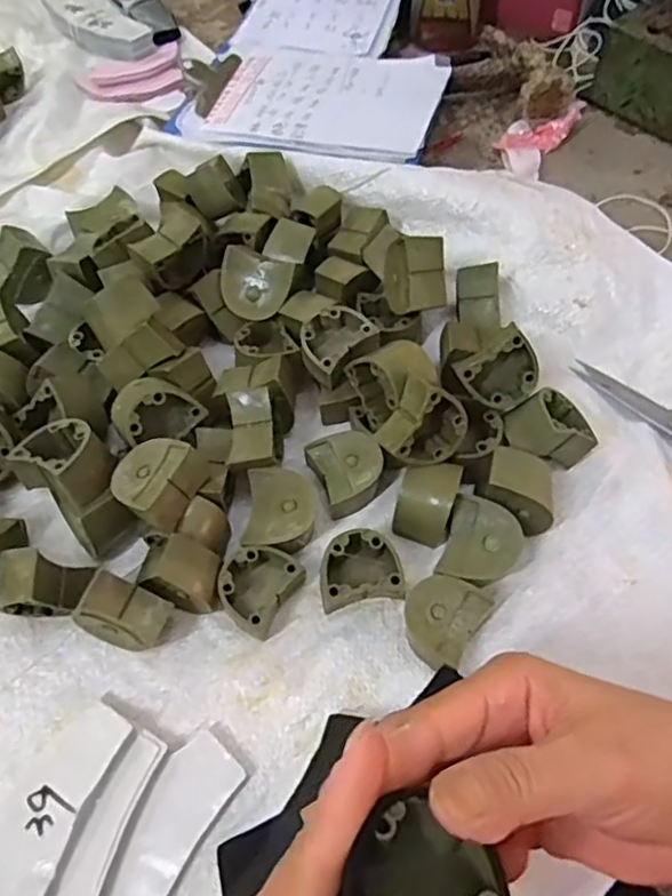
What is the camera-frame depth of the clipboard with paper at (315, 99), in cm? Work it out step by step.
Opposite edges: (185, 108), (434, 117)
Real size across the view: about 21.8 cm
Apparent size = sqrt((434 - 185)^2 + (117 - 108)^2) = 249 px
Focal length: about 680 px
Distance from the camera = focal length * real size / apparent size = 680 * 21.8 / 249 = 59.5 cm
